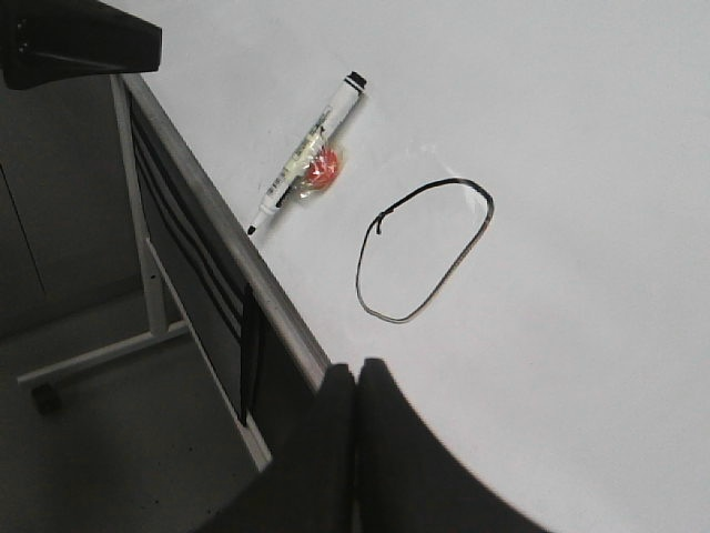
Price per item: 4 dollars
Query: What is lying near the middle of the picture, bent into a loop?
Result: A thin dark cord or wire.
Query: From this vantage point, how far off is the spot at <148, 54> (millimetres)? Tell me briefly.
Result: Estimated at 282 millimeters.
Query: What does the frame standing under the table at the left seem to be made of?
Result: It seems to be made of metal.
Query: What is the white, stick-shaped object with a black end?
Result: A marker pen.
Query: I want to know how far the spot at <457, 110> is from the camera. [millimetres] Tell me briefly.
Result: Roughly 337 millimeters.
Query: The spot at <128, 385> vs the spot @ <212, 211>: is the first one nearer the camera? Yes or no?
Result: No
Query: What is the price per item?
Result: 4 dollars
